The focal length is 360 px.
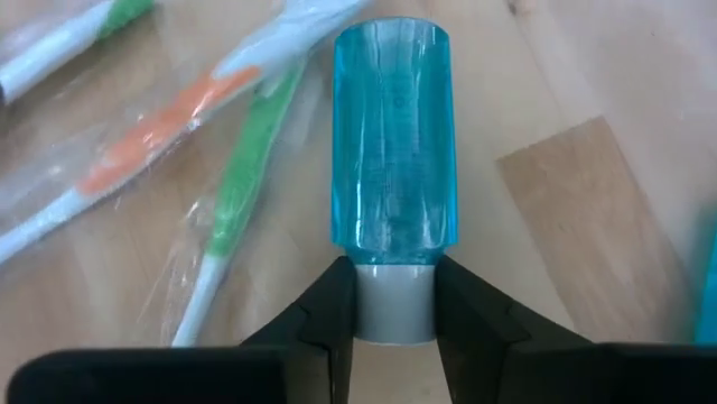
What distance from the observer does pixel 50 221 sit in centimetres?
10.3

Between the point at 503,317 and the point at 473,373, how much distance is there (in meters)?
0.014

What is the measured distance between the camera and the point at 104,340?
0.100m

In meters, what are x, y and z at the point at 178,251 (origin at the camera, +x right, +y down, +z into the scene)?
(-0.053, 0.013, 0.105)

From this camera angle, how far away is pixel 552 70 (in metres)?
0.123

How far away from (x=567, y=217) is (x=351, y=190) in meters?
0.073

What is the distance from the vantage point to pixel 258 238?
4.21 inches

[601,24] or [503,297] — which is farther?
[601,24]

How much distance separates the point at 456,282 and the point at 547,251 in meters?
0.047

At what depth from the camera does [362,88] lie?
0.307ft

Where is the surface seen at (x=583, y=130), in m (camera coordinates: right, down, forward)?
(0.074, -0.025, 0.120)

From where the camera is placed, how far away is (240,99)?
4.40 inches

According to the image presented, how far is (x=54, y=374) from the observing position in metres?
0.035

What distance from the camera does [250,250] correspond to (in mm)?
106

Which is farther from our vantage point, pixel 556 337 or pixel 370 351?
pixel 370 351

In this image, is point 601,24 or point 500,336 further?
point 601,24

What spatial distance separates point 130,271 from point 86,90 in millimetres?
57

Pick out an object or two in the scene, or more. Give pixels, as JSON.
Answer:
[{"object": "clear blue tube", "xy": [392, 147]}]
